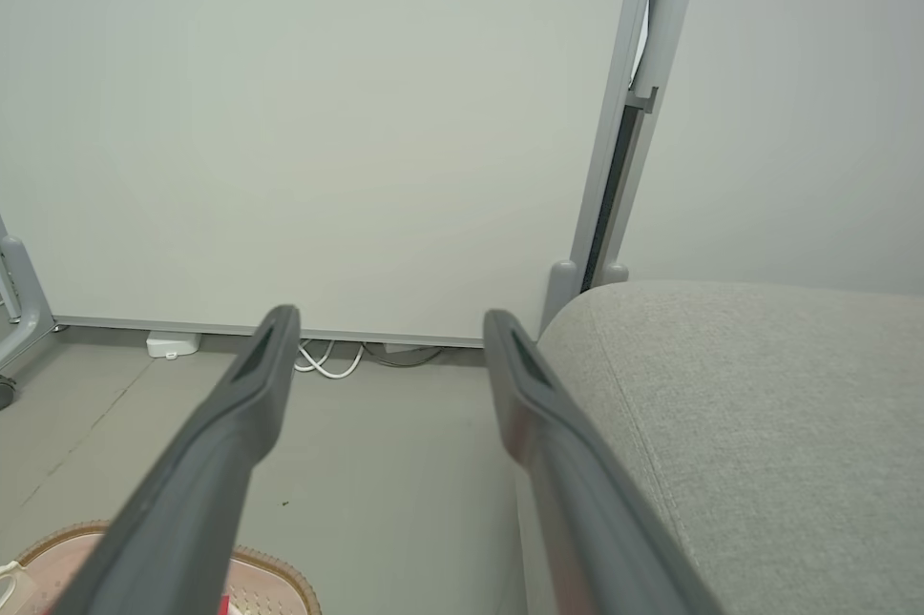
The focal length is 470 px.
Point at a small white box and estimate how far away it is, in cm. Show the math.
Location: (167, 345)
Opposite edges: (146, 343), (197, 347)
Size in the image = √((197 - 146)² + (347 - 343)²) = 51 px
Physical size ≈ 9.7 cm
Depth = focal length × physical size / size in the image = 470 × 9.7 / 51 = 89.4 cm
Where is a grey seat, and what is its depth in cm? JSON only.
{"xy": [795, 409], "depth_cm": 28.6}
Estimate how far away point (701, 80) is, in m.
0.595
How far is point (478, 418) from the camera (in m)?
0.776
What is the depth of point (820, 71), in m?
0.571
